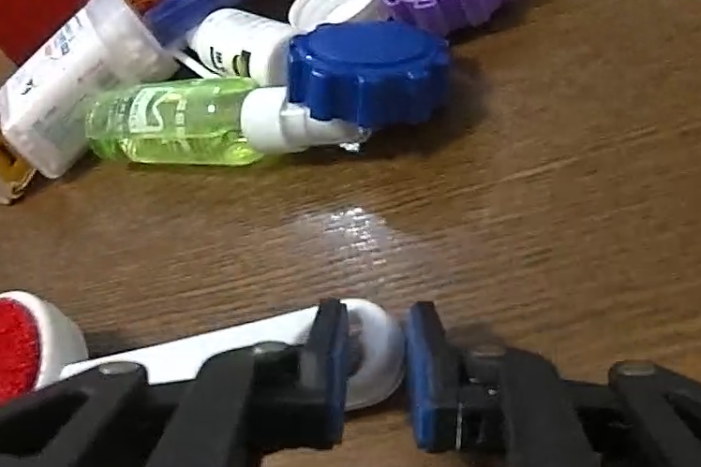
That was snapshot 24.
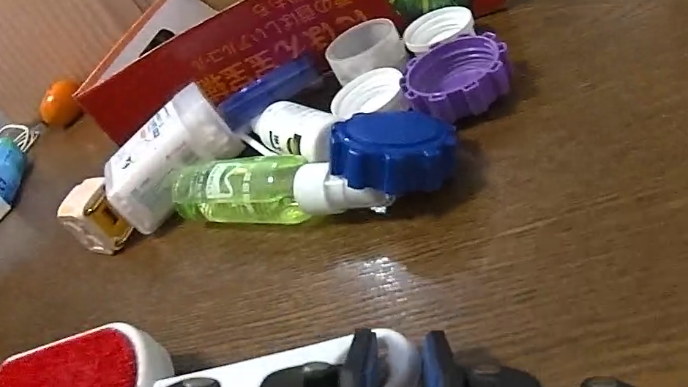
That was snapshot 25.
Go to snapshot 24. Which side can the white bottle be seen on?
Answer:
left
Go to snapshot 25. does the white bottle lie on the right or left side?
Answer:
left
